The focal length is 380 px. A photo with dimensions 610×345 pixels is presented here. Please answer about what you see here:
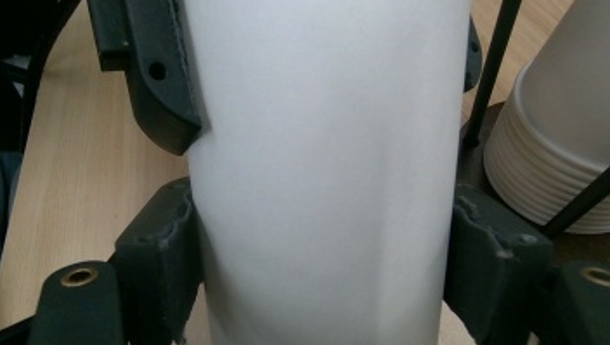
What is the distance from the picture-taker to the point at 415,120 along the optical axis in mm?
66

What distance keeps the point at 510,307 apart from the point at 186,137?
0.068m

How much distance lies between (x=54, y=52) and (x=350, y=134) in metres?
0.378

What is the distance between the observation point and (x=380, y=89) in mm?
62

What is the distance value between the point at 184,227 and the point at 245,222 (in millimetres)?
14

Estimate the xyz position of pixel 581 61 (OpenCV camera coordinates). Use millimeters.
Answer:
(96, -38, 136)

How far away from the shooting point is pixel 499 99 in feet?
0.816

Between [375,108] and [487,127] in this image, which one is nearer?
[375,108]

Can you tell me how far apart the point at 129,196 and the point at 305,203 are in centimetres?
20.8

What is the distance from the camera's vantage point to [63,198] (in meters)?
0.244

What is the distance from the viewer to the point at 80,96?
0.981ft

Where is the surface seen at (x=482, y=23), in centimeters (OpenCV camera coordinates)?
(13.2, -11.1, 28.9)

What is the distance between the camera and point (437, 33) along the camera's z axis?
6.4cm

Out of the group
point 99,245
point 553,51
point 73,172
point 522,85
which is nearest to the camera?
point 553,51

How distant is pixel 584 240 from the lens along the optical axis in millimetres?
182

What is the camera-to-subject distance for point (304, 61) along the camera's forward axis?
5.9 cm

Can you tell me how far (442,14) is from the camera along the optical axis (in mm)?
63

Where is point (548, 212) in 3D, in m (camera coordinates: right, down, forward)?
(0.111, 0.018, 0.178)

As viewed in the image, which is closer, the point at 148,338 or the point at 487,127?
the point at 148,338

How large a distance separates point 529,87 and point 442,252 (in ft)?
0.385

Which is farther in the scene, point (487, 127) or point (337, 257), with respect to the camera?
point (487, 127)

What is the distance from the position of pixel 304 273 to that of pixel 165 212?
3.1cm

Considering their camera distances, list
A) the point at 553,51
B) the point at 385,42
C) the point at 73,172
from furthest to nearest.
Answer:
the point at 73,172
the point at 553,51
the point at 385,42
